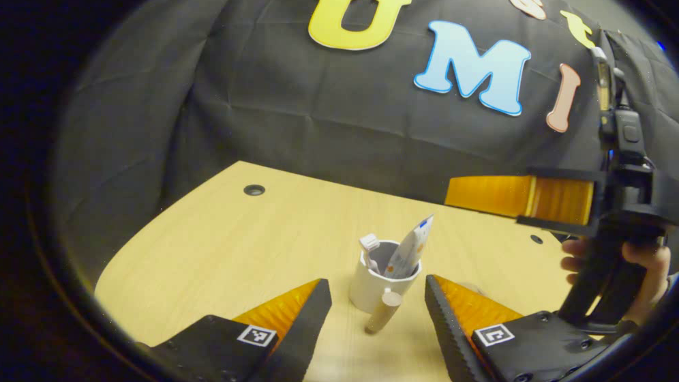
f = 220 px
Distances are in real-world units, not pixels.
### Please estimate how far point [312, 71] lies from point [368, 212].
Point [312, 71] and point [368, 212] sit about 589 mm from each other.

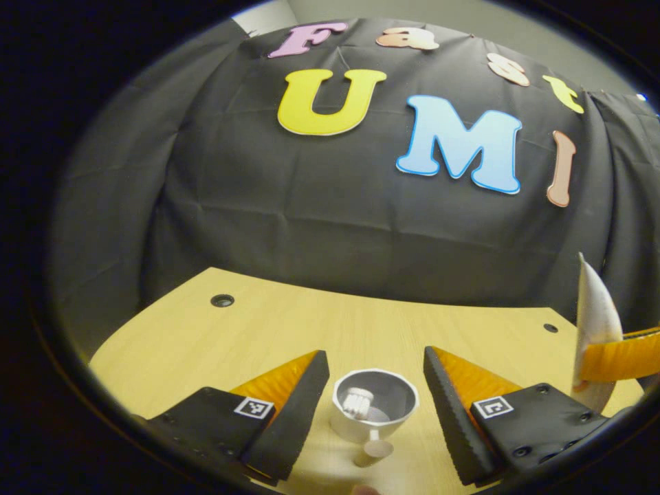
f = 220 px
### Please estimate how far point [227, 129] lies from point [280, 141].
Point [227, 129] and point [280, 141] sit about 262 mm from each other.

